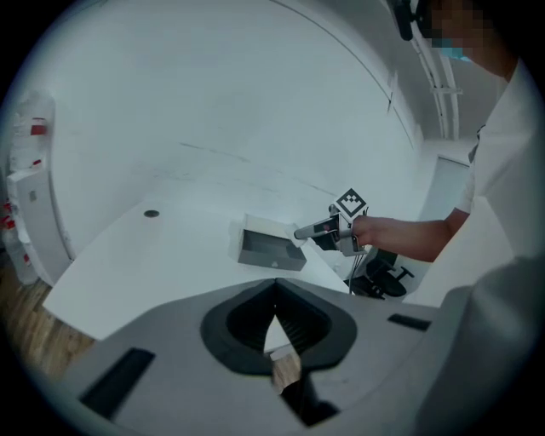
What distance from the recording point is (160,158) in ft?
1.430

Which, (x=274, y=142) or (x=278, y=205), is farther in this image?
(x=278, y=205)

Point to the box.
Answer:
[271,251]

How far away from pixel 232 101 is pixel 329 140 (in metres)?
0.570

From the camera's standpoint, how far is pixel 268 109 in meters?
0.509

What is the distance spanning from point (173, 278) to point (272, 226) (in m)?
0.420

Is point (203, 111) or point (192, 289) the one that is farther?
point (203, 111)

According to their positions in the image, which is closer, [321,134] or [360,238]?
[360,238]

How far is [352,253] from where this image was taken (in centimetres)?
27.8

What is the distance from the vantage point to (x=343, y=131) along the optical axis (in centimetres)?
67.4

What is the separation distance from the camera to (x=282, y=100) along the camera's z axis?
505 mm

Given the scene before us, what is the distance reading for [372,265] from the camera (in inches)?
52.28

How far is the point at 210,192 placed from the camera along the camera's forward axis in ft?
1.903

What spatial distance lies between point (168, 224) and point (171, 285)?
278mm

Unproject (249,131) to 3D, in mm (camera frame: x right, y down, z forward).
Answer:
(-117, -400, 529)

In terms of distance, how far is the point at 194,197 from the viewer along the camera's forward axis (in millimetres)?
561

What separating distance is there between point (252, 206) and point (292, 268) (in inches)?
15.40

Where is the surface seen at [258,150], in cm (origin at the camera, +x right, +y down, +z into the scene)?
(-7.6, -32.5, 57.9)
